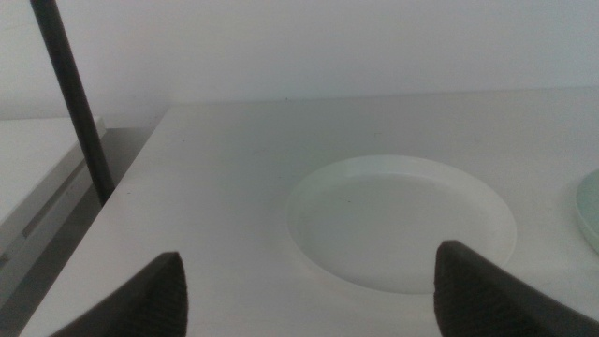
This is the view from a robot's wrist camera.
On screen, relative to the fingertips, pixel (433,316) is lower.
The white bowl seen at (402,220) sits 38cm from the camera.
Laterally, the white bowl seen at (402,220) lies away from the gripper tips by 9cm to the right.
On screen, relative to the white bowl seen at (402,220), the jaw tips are lower.
